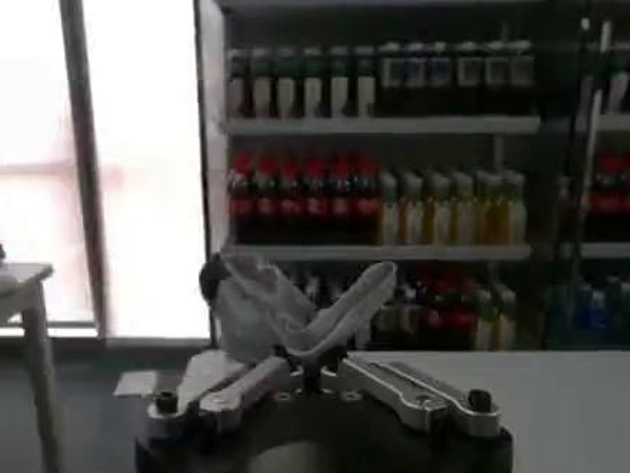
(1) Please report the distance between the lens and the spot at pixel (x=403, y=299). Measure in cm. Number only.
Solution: 142
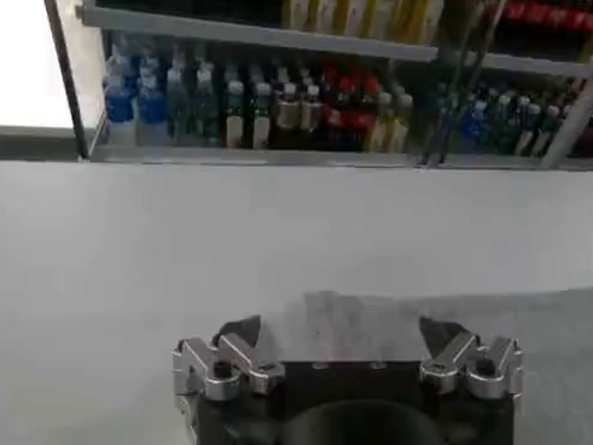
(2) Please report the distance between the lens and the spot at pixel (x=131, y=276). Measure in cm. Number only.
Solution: 25
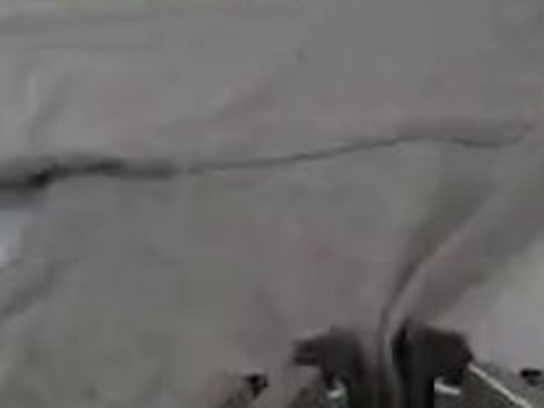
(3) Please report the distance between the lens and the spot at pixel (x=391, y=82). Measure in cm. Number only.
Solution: 30
